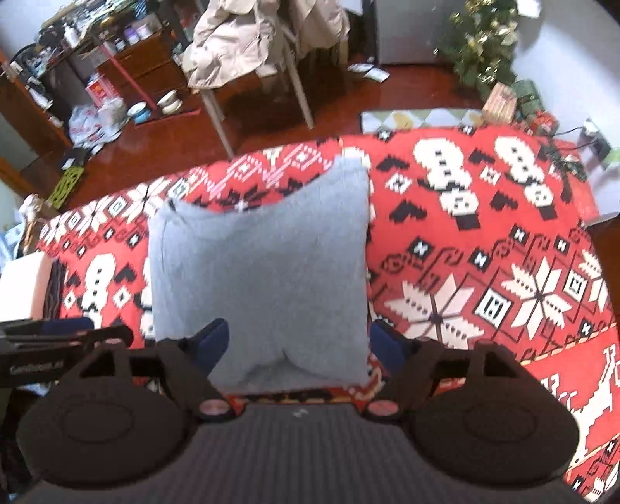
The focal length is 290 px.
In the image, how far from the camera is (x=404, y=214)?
317 mm

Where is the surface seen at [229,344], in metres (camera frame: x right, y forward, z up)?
(-0.076, 0.288, -0.092)

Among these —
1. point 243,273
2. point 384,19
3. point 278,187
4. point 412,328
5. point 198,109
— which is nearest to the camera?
point 412,328

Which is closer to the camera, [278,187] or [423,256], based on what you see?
[423,256]

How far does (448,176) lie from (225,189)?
0.30 metres

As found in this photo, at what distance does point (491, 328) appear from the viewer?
24.3 centimetres

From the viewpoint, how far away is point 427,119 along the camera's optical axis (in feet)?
3.35

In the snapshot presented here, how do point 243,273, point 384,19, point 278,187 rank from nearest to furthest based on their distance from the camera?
point 243,273 < point 278,187 < point 384,19

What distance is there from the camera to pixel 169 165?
4.128ft

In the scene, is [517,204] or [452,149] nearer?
[517,204]

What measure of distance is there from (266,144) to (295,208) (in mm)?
931

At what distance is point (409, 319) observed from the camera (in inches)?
10.53

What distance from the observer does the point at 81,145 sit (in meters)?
1.60

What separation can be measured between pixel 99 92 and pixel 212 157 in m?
1.30

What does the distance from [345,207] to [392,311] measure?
0.12 meters

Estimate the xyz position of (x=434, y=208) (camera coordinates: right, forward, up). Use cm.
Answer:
(15.3, 31.2, 5.6)

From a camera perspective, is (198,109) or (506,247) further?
(198,109)

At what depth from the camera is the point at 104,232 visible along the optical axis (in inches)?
16.37

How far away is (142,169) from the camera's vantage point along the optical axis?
130.5cm

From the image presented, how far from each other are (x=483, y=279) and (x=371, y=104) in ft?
3.65

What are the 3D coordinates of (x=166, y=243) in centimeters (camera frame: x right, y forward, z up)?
(-17.7, 34.9, 1.7)

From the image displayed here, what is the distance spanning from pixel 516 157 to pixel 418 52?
1.27m

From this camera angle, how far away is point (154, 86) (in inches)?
56.21
